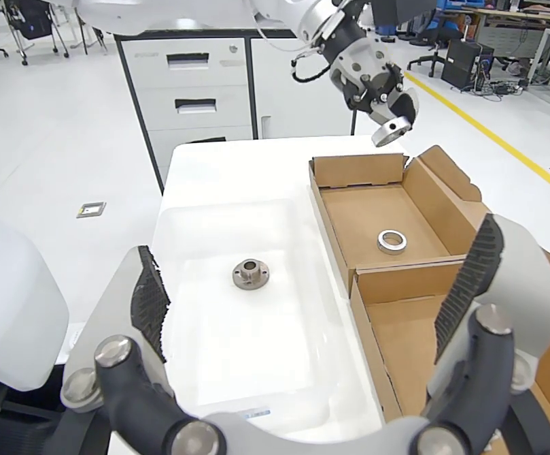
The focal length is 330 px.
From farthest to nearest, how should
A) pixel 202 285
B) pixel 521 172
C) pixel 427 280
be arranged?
pixel 521 172, pixel 202 285, pixel 427 280

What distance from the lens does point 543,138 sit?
2.390 metres

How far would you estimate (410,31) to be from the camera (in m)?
4.505

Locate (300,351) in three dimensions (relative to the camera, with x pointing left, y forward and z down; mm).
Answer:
(-28, 422, 159)

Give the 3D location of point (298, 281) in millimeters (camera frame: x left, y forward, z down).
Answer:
(-31, 510, 83)

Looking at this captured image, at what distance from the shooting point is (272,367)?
407mm

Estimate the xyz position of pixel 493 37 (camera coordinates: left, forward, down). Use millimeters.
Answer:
(-2356, 3205, -2098)

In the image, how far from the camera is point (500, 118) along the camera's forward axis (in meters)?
2.701

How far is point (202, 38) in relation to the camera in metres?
0.998

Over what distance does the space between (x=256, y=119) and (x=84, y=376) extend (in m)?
1.158

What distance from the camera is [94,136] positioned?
241.4cm

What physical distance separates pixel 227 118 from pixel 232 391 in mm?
955

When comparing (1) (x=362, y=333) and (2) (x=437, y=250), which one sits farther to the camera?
(2) (x=437, y=250)

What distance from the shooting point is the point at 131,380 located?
7.5 centimetres

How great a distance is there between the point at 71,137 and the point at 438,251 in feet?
8.491

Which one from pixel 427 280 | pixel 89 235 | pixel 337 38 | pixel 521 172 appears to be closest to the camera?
pixel 337 38

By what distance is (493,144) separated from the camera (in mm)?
2343

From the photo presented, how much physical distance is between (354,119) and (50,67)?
3.960 m

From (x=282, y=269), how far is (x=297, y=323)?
4.10 inches

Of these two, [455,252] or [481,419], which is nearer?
[481,419]

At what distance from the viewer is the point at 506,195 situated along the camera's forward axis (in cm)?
182.4

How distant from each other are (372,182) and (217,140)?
2.231ft
